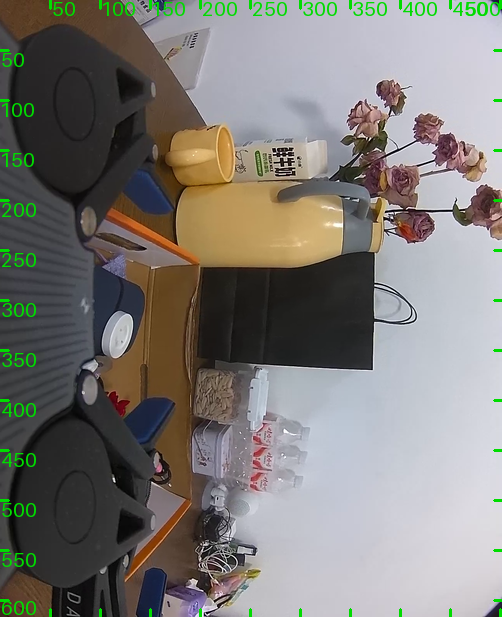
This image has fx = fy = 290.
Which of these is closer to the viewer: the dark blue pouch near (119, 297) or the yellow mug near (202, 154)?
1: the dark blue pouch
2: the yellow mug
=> 1
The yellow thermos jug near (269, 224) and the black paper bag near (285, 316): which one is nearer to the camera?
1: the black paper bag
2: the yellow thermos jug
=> 2
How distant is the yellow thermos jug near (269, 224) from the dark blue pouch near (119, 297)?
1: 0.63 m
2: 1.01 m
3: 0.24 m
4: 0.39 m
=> 3
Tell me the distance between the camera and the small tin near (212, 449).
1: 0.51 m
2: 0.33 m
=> 1
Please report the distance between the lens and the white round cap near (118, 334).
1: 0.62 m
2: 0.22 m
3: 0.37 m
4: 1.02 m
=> 2
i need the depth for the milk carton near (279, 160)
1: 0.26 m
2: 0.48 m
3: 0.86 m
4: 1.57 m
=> 2
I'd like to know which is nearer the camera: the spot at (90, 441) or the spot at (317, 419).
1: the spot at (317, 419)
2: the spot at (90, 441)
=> 2
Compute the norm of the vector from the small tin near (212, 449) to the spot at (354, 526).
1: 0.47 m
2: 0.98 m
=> 1
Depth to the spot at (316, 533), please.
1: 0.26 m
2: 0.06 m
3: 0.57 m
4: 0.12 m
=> 3
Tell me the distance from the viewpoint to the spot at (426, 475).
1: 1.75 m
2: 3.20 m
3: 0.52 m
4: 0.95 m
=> 3
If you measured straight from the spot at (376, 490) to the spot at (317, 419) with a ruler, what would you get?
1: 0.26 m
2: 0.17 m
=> 1
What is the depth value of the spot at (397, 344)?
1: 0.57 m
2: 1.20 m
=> 1
